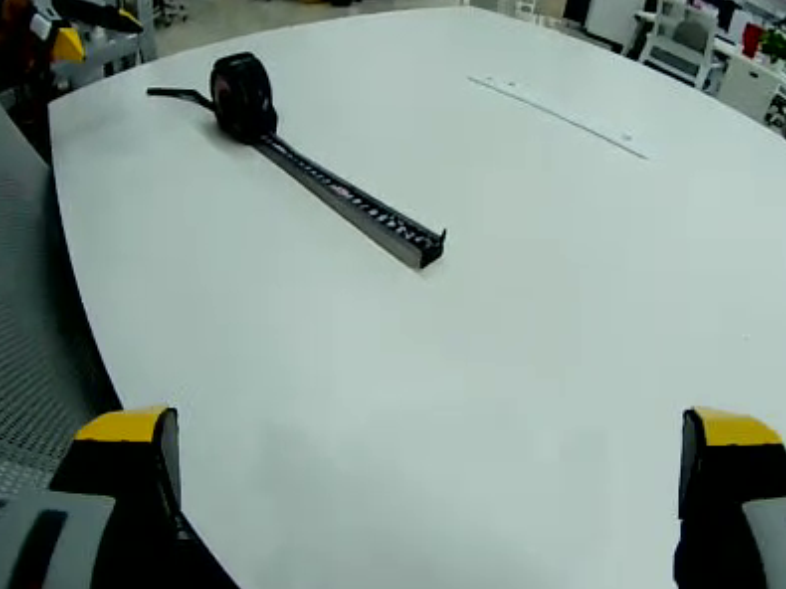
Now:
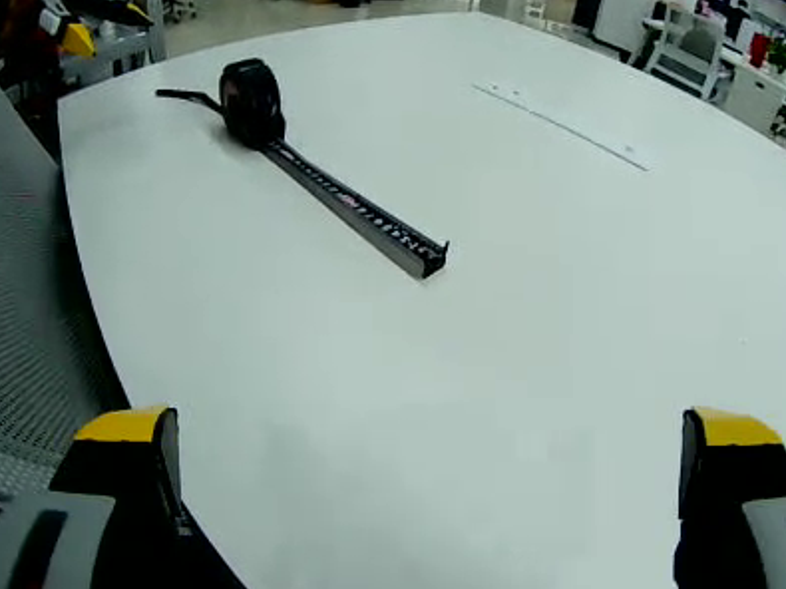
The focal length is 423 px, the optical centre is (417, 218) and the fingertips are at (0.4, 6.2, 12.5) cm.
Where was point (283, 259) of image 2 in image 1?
[277, 253]
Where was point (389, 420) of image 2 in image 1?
[389, 417]
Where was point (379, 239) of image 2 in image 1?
[374, 230]
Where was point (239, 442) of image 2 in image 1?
[238, 442]
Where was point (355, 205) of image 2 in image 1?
[349, 197]
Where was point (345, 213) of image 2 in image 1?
[339, 205]
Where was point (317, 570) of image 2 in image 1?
[318, 573]
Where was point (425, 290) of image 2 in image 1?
[423, 281]
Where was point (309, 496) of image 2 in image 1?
[310, 497]
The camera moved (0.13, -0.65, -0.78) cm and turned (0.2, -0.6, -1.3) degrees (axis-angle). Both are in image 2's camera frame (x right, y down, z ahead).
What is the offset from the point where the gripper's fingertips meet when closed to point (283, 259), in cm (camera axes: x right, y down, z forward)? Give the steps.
Match in image 1: (277, 253)
Lens distortion: small
Corrected for the turn = (277, 253) rotated by (-0.2, 0.6, 1.3) degrees = (281, 251)
Disparity in y = 251 − 259 = -8 px, too small to triangulate
Estimated depth ≈ 31.5 cm
Right of the camera ≈ -10.3 cm
Down from the camera ≈ 3.2 cm
Offset = (right, down, depth) − fingertips = (-10.3, 3.2, 31.5) − (0.4, 6.2, 12.5) = (-10.7, -3.0, 19.0) cm
Between the fingers? no
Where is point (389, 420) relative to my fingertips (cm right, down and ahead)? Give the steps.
Match in image 1: (389, 417)
Lens distortion: too large to triangulate
Estimated depth ≈ 22.5 cm
Right of the camera ≈ -1.6 cm
Down from the camera ≈ 11.7 cm
Offset = (right, down, depth) − fingertips = (-1.6, 11.7, 22.5) − (0.4, 6.2, 12.5) = (-2.0, 5.5, 10.0) cm
Between the fingers? no
